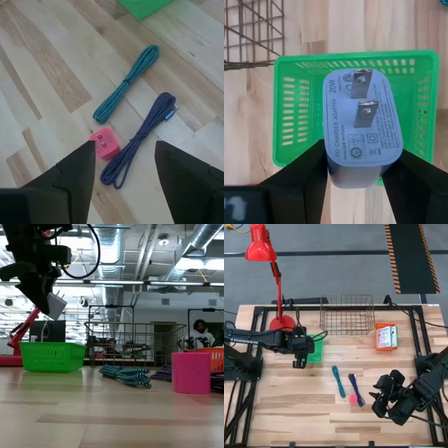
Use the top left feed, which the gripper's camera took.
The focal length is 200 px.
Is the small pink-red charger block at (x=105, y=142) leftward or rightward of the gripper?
Left.
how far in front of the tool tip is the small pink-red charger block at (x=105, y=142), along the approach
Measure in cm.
14.4 cm.
